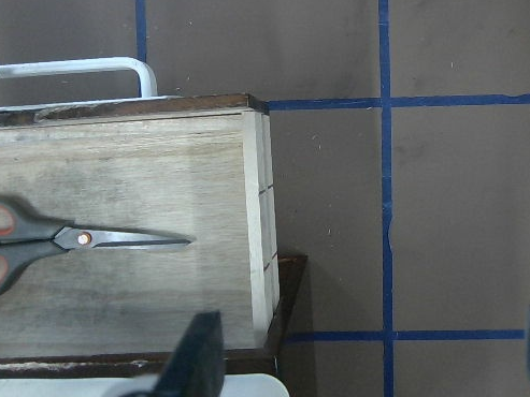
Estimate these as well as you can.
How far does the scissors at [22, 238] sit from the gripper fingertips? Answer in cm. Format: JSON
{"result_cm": 34.0}
